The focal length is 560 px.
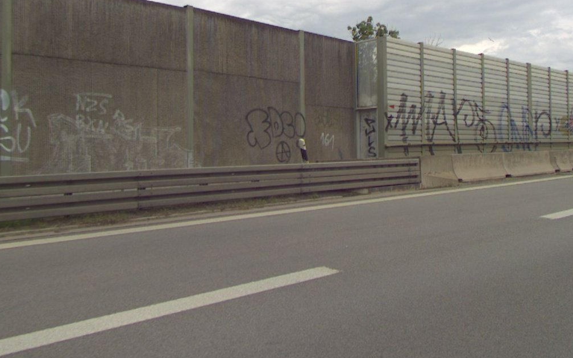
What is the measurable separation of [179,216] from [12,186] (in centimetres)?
286

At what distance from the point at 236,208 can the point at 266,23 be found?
18.2 ft

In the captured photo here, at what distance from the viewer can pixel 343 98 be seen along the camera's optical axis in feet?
55.2

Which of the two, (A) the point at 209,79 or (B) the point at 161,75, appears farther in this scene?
(A) the point at 209,79

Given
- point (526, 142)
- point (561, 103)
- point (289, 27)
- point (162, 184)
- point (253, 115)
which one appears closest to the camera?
point (162, 184)

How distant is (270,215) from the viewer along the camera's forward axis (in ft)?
33.5

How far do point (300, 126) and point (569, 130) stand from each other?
16.3 meters

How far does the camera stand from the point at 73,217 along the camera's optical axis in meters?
9.11

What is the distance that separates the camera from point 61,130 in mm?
10549

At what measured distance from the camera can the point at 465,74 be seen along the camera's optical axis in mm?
19664

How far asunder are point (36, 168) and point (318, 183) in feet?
19.6

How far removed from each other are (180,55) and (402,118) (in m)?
7.59

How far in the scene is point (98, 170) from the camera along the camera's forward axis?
11.1 m

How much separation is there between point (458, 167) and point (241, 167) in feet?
26.5

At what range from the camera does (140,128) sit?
461 inches

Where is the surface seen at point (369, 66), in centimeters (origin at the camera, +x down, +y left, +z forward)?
(-330, -250, 1704)

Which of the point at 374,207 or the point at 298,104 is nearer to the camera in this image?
the point at 374,207

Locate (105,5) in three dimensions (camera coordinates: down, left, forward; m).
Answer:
(-3.37, 3.69, 11.09)

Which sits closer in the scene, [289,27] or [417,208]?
[417,208]

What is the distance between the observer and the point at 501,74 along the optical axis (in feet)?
70.5

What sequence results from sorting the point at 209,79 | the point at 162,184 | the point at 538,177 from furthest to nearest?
the point at 538,177 → the point at 209,79 → the point at 162,184

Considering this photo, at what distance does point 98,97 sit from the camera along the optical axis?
434 inches

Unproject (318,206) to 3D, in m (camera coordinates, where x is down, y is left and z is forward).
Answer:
(0.52, -0.63, 11.42)
